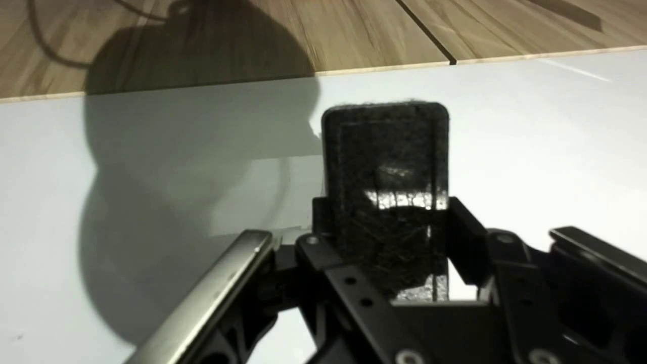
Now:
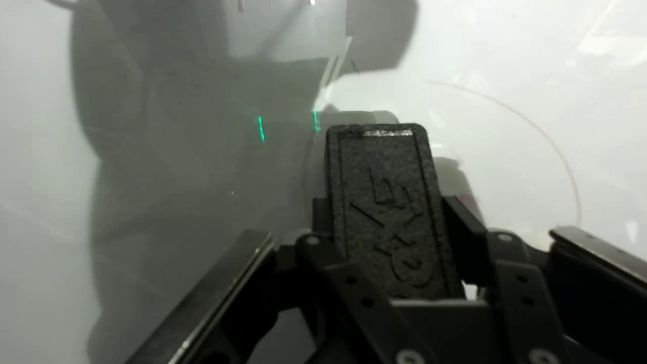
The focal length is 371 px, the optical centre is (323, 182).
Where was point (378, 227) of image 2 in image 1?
moved
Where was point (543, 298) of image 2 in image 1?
on the gripper
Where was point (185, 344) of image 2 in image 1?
on the gripper
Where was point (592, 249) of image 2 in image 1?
on the gripper
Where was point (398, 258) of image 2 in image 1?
moved
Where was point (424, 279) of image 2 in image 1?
moved
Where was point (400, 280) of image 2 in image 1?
moved
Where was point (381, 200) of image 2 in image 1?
moved
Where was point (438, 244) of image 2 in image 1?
moved
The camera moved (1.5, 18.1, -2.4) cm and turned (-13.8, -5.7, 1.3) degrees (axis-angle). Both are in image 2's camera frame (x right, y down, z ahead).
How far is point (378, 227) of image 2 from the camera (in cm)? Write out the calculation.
Same point in image 1: it moved, so can't triangulate
Depth by eye ≈ 15.1 cm
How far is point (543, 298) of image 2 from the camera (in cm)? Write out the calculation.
Same point in image 1: it moves with the camera, so can't triangulate
Depth by eye ≈ 8.8 cm
